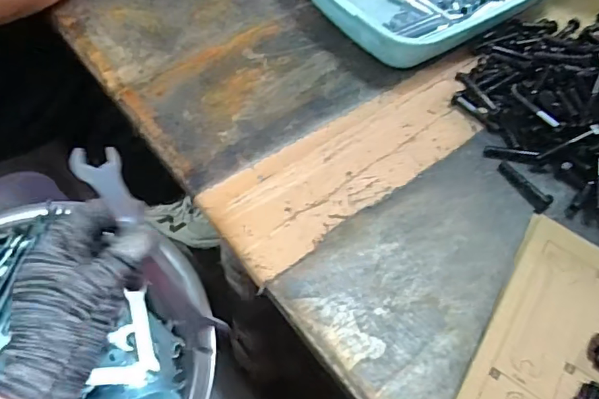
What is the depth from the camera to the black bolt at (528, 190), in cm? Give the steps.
Edges: (497, 168), (548, 208)
Real span parallel to the image plane ≈ 6.2 cm
Span in the image = sqrt((548 - 497)^2 + (208 - 168)^2) = 65 px
Focal length ≈ 500 px
Distance = focal length * real span / span in the image = 500 * 6.2 / 65 = 47.7 cm
